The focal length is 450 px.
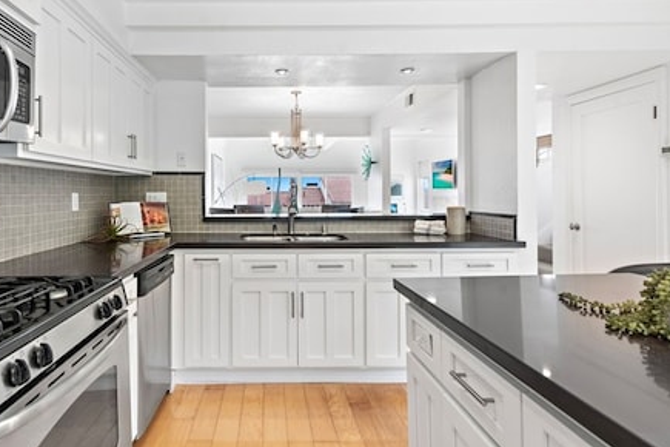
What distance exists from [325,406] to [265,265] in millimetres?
888

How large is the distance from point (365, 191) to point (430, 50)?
6.17 meters

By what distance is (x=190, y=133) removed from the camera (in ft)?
11.1

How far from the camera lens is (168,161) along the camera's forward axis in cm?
338

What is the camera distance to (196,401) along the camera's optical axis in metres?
2.73

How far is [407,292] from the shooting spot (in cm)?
158

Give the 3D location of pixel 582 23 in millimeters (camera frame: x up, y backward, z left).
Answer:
(1271, -3022, -1541)

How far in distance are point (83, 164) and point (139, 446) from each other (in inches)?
55.3

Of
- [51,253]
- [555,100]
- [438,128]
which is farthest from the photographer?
[438,128]

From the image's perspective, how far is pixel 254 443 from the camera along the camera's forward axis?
2305 mm

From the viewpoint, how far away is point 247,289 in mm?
2907

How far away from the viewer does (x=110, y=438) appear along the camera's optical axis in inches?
59.9

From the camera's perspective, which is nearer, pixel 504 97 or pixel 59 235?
pixel 59 235

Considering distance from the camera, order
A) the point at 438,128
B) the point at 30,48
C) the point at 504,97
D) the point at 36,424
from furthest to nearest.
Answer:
the point at 438,128, the point at 504,97, the point at 30,48, the point at 36,424

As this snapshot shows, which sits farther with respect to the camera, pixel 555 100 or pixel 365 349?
pixel 555 100

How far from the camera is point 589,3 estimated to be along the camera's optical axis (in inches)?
118

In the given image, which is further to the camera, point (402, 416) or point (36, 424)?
point (402, 416)

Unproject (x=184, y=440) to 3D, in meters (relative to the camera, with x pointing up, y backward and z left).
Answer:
(-1.08, -2.29, 0.77)

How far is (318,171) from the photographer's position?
9030 mm

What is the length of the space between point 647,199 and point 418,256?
6.30ft

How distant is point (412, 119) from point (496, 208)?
2976 millimetres

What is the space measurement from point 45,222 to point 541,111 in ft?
19.4

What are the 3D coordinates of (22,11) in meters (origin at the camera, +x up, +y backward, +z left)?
(0.71, -1.35, 1.05)
